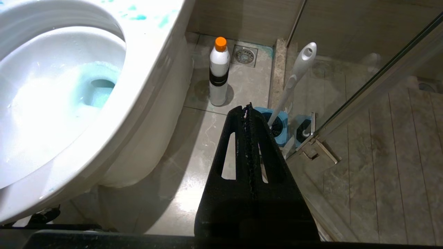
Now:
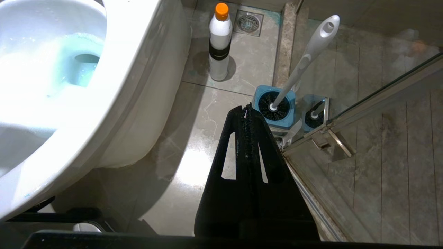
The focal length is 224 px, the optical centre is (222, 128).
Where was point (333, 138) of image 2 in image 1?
[320, 147]
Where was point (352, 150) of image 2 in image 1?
[338, 157]
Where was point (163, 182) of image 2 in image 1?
[164, 201]
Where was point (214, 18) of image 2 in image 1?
[214, 49]
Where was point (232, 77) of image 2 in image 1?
[230, 102]
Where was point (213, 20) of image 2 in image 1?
[212, 51]
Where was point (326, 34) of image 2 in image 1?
[307, 58]
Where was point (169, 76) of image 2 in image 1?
[173, 101]
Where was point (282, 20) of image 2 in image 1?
[275, 53]
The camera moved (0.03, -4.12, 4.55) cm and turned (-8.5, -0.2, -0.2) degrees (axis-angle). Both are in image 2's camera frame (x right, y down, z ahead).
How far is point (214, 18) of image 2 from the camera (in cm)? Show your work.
In image 1: (214, 49)
Lens distortion: small
Corrected for the turn = (214, 49) rotated by (8.5, 0.2, 0.2) degrees = (215, 9)
Shift in y = 9 − 18 = -9 px, too small to triangulate
Estimated depth ≈ 52.2 cm
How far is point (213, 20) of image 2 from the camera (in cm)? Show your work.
In image 1: (212, 51)
Lens distortion: small
Corrected for the turn = (212, 51) rotated by (8.5, 0.2, 0.2) degrees = (212, 12)
Shift in y = 12 − 20 = -8 px, too small to triangulate
Estimated depth ≈ 52.6 cm
